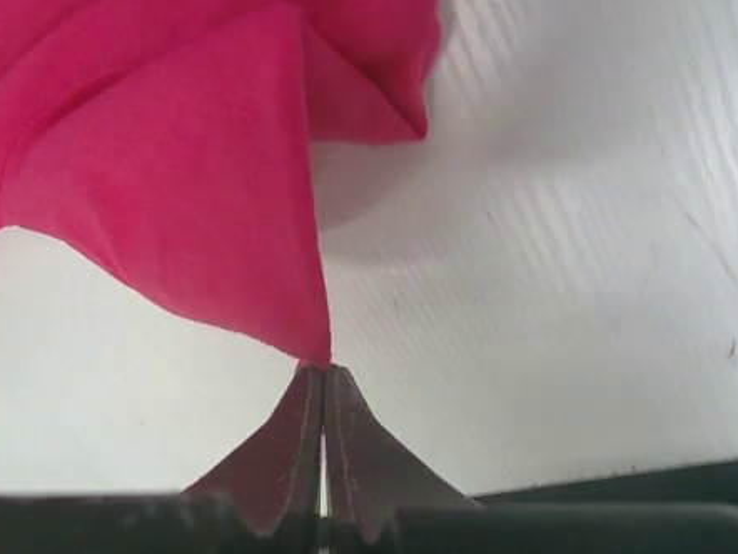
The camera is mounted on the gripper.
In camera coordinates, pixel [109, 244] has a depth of 0.201 m.
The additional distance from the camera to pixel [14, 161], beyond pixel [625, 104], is 0.042 m.
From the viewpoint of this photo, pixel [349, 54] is 0.180 m away.
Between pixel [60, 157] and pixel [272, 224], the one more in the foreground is pixel [272, 224].
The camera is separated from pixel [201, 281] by 0.187 m.
